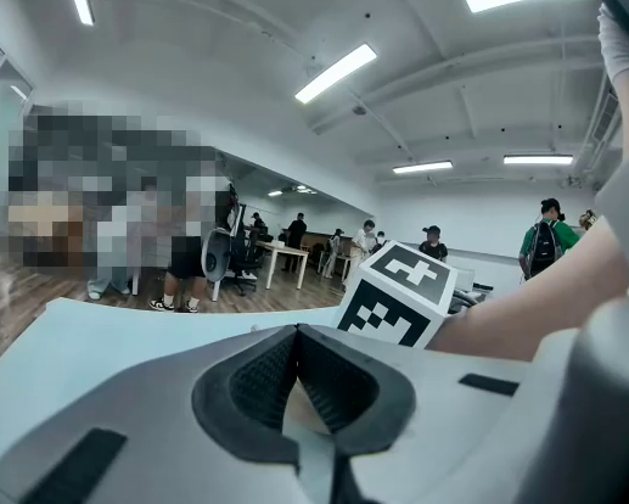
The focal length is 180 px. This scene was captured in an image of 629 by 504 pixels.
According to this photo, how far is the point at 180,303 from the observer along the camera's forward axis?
159.4 cm

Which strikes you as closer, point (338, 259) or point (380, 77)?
point (380, 77)

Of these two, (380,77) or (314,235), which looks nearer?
(380,77)

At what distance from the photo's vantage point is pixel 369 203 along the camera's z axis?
198.83 inches

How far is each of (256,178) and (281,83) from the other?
3.368 metres

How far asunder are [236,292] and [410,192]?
4.870 meters

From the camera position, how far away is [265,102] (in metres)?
2.711

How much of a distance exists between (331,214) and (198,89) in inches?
186.83

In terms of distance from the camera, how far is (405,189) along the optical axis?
15.608 ft

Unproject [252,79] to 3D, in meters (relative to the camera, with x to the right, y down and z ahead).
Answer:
(-1.025, -3.057, 2.344)

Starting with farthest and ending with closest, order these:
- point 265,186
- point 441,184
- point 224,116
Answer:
point 265,186 > point 441,184 > point 224,116

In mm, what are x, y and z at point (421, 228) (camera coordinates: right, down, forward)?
(2780, -575, 4466)

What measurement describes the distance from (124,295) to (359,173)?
521.8cm

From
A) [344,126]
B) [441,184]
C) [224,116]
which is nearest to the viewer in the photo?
[224,116]

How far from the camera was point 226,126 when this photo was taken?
2.430 metres

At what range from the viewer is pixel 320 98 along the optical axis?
2693 mm

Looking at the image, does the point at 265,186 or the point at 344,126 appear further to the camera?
the point at 265,186

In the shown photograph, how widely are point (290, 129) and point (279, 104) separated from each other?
0.558 metres

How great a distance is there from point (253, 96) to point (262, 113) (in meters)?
0.361

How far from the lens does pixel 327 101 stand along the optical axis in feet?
9.029

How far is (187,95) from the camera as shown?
1.888 m

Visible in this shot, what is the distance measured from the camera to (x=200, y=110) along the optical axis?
2.086 meters

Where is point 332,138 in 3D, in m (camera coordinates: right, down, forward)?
(0.471, -2.608, 3.793)
